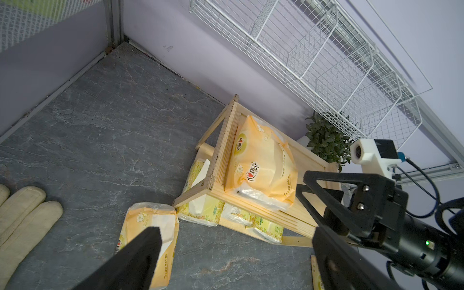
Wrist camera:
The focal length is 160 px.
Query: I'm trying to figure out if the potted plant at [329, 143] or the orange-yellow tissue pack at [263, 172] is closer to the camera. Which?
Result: the orange-yellow tissue pack
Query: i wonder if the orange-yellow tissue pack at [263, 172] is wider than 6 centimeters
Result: yes
